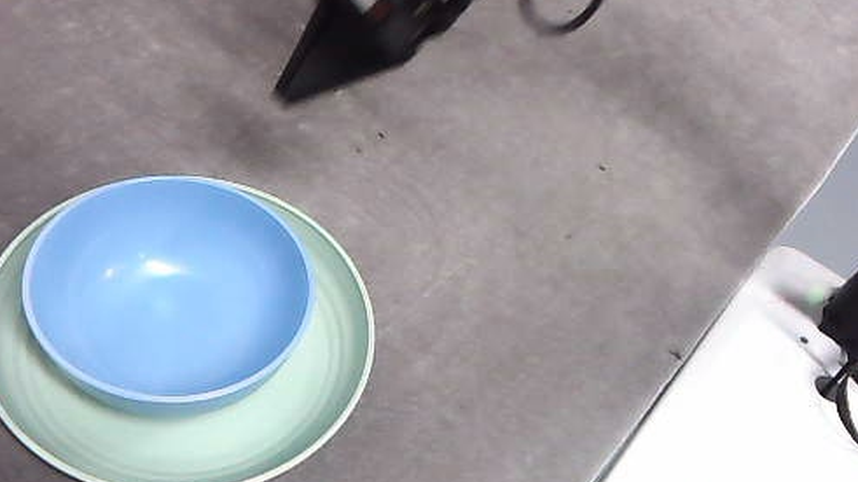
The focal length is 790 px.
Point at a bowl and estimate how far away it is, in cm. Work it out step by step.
Position in the image: (165, 287)
Edge pixels: (75, 382), (257, 201)
Size in pixels = sqrt((257 - 75)^2 + (382 - 201)^2) = 257 px
True size ≈ 13.4 cm
Depth = focal length * true size / size in pixels = 790 * 13.4 / 257 = 41.2 cm
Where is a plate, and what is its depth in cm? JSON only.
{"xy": [289, 426], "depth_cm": 41.6}
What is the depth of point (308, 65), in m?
0.438
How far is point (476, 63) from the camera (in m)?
0.621
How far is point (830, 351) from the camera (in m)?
0.530
